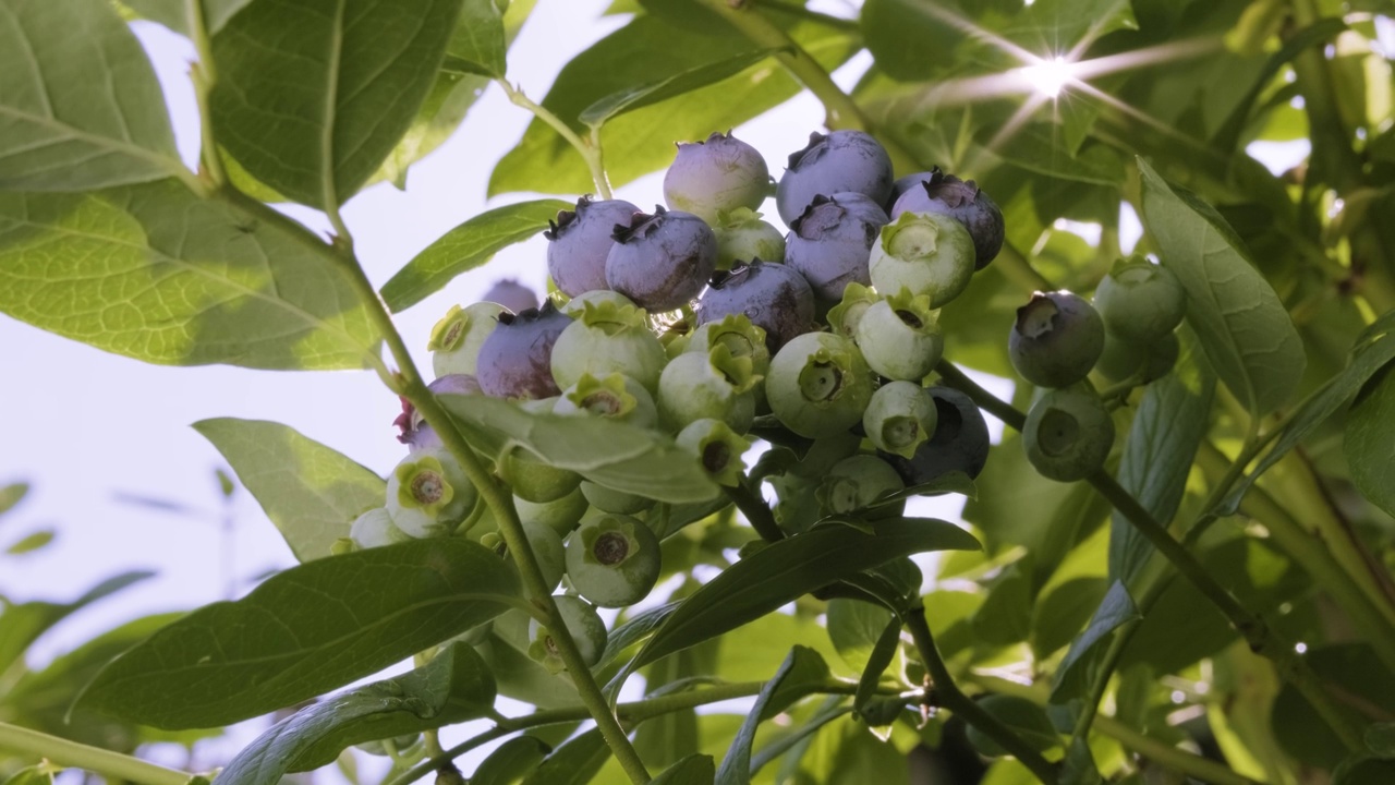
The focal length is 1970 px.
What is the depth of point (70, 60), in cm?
20.9
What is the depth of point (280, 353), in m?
0.242
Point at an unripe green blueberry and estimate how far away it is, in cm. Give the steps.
Position in the image: (608, 347)
Endpoints: (553, 348), (662, 346)
Size in the image = √((662 − 553)² + (348 − 346)²) = 109 px
Physical size ≈ 1.2 cm
Distance from the camera = focal length × physical size / size in the image = 1970 × 1.2 / 109 = 21.7 cm
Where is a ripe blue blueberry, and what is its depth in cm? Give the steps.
Position in the image: (833, 172)
Endpoints: (776, 190), (886, 154)
Size in the image = √((886 − 776)² + (190 − 154)²) = 116 px
Physical size ≈ 1.5 cm
Distance from the camera = focal length × physical size / size in the image = 1970 × 1.5 / 116 = 25.5 cm
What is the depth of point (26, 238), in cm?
23.0
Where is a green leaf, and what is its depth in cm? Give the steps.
Position in the image: (307, 631)
Endpoints: (85, 703), (508, 565)
Size in the image = √((508 − 85)² + (703 − 565)²) = 445 px
Physical size ≈ 4.9 cm
Distance from the camera = focal length × physical size / size in the image = 1970 × 4.9 / 445 = 21.7 cm
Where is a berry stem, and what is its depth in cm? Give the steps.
Position in the image: (1187, 570)
Endpoints: (941, 361), (1359, 734)
Size in the image = √((1359 − 941)² + (734 − 361)²) = 560 px
Physical size ≈ 8.2 cm
Distance from the camera = focal length × physical size / size in the image = 1970 × 8.2 / 560 = 28.8 cm
